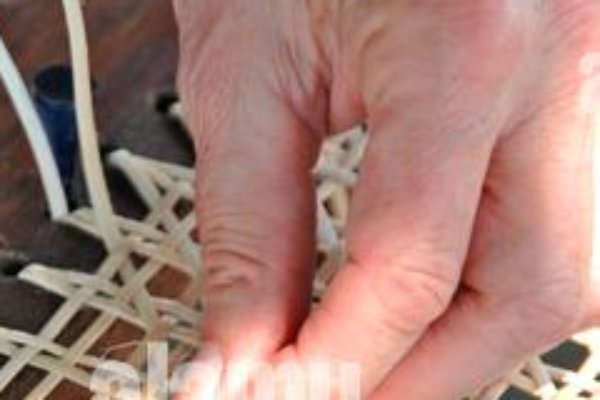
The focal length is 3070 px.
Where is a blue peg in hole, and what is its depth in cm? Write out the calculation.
Pixel: (58, 118)
Edge pixels: (51, 66), (71, 201)
Size in the image = √((71 − 51)² + (201 − 66)²) = 136 px
Actual size ≈ 2.8 cm
Depth = focal length × actual size / size in the image = 3070 × 2.8 / 136 = 63.2 cm
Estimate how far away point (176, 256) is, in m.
0.62
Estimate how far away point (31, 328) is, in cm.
61.0
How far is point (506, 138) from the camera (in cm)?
57.2
